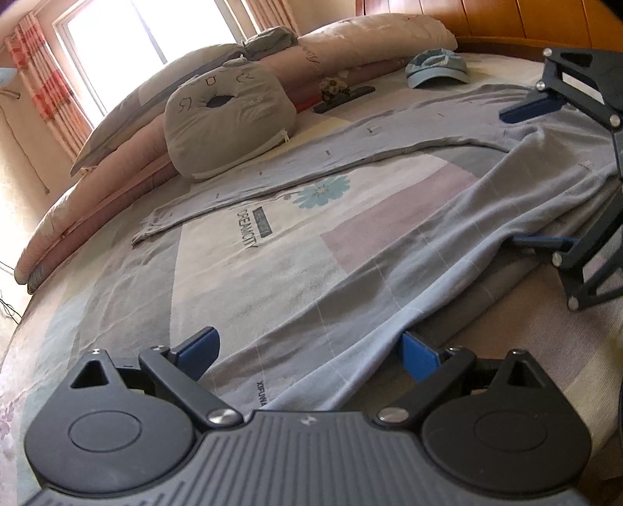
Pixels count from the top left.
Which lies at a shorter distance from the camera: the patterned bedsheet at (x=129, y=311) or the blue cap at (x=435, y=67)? Going with the patterned bedsheet.
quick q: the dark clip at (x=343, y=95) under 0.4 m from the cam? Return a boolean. False
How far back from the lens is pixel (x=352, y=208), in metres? It's roughly 0.294 m from the lens.
